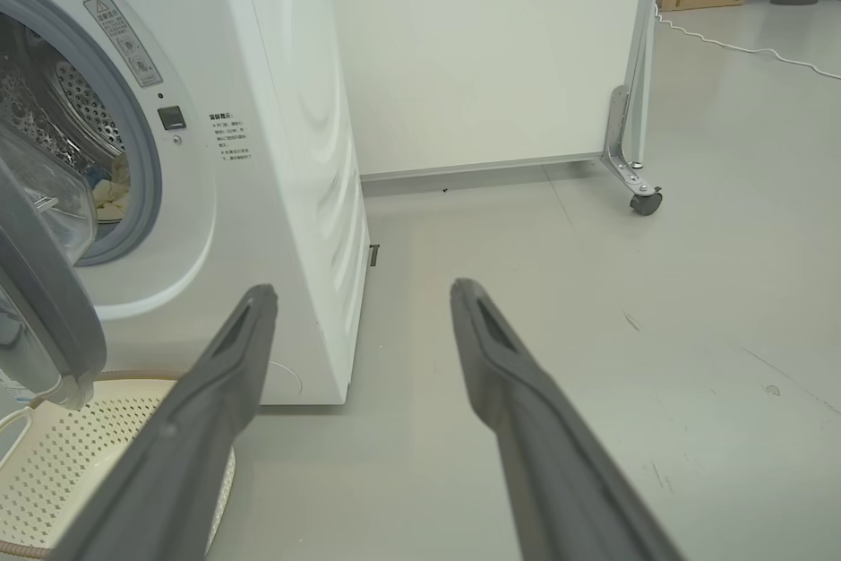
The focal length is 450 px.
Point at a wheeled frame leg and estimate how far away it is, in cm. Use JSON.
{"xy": [647, 194], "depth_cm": 93.1}
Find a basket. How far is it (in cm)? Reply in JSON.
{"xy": [18, 505], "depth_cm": 54.4}
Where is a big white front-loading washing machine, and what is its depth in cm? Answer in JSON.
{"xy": [121, 38], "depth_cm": 38.1}
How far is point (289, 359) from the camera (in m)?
0.589
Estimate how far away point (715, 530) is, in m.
0.467
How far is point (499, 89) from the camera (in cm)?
99.7
